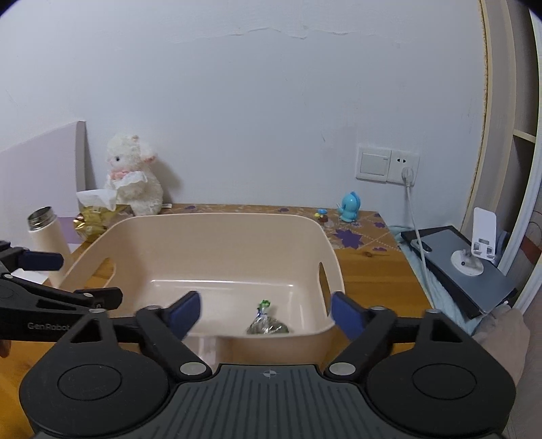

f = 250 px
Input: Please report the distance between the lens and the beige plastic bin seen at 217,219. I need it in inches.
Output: ~13.8 inches
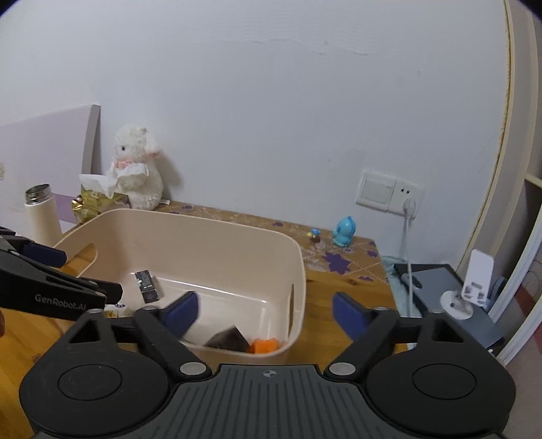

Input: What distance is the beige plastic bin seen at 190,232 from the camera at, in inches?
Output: ~14.0 inches
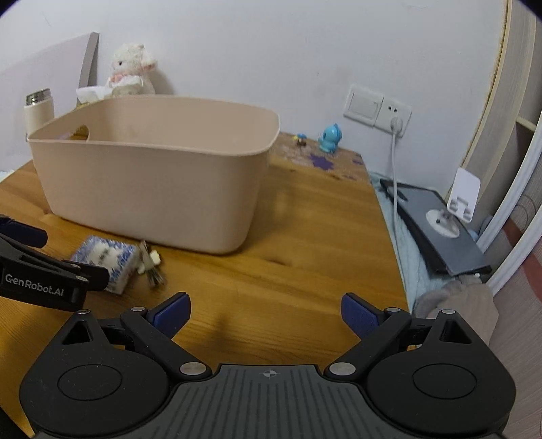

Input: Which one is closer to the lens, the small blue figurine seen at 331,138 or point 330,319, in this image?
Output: point 330,319
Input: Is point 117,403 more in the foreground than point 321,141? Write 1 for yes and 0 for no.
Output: 1
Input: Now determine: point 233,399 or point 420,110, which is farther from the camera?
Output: point 420,110
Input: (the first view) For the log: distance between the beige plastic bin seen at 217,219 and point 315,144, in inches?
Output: ~14.1 inches
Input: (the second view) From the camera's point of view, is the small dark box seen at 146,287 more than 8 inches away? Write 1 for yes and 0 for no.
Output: 1
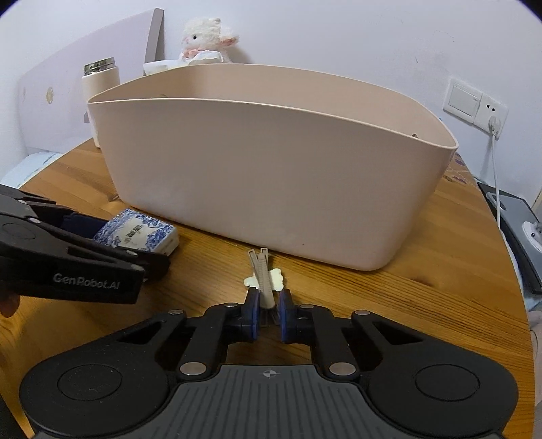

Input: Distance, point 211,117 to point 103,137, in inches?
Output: ~4.5 inches
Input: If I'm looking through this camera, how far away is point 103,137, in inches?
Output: ~6.5 inches
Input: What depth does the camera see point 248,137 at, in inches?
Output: ~5.0 inches
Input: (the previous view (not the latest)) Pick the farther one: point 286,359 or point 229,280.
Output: point 229,280
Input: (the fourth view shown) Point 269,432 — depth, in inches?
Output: ~1.5 inches
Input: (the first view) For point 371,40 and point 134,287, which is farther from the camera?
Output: point 371,40
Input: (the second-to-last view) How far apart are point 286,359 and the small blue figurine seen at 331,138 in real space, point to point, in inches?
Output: ~19.9 inches
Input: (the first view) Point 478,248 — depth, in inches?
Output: ~16.0 inches
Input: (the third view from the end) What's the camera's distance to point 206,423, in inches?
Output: ~1.5 inches
